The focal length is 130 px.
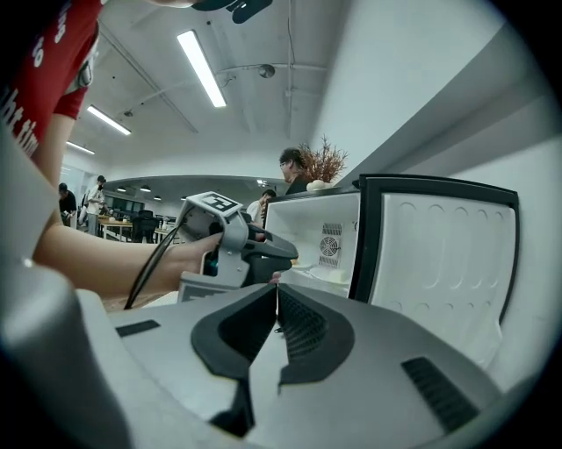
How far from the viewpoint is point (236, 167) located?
2.72 m

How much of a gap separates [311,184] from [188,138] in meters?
3.94

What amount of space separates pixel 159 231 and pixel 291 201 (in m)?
3.59

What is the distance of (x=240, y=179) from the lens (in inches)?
112.12

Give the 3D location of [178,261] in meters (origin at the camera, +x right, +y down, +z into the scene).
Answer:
(-0.125, 0.050, 0.136)

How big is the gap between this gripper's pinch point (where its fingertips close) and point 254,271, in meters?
0.09

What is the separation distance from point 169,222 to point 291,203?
12.790ft

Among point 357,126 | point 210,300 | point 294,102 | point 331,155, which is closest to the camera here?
point 210,300

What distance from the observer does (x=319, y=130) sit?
1.59 metres

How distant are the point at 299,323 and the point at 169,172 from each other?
413.4 centimetres

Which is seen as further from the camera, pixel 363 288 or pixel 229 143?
pixel 229 143

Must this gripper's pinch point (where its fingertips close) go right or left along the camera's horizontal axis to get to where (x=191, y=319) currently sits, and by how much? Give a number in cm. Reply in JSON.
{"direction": "left", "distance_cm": 3.7}

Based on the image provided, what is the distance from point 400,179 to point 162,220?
13.856ft

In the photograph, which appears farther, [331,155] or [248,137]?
[248,137]

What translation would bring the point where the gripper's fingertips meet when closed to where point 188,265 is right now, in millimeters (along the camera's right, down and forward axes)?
(-103, 0, 30)

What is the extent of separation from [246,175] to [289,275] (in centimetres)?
253.7

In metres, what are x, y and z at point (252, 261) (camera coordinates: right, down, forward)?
(-0.042, 0.061, 0.192)

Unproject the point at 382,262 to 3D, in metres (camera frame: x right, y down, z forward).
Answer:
(0.176, 0.071, 0.191)

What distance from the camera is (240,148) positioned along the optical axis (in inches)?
108.02

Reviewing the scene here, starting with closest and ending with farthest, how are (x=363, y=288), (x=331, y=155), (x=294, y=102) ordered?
(x=363, y=288) < (x=331, y=155) < (x=294, y=102)

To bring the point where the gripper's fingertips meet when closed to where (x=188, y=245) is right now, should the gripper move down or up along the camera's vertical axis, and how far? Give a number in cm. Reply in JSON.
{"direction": "up", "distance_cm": 2.2}

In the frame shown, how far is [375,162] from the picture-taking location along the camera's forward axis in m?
0.55

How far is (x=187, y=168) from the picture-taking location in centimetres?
273.5

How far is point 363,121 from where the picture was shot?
529 millimetres

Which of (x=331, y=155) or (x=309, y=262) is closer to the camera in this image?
(x=331, y=155)

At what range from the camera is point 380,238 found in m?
0.20

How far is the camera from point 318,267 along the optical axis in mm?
508
